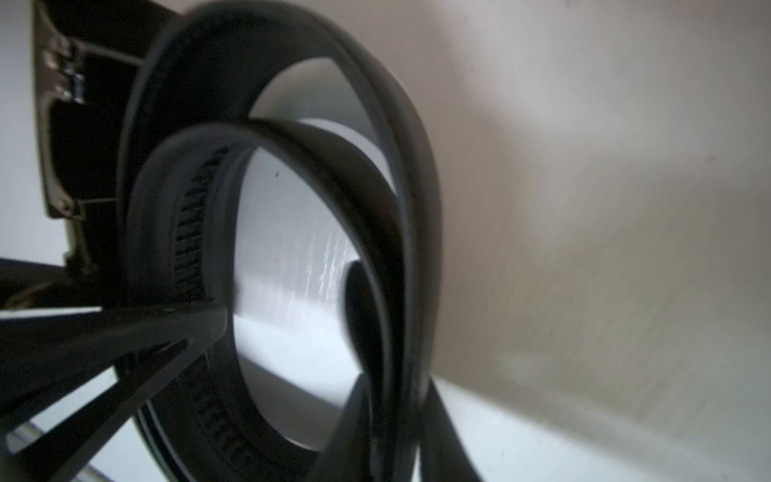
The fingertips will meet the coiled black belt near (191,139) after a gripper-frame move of 6.2 cm left, 7.6 cm up and 2.5 cm forward.
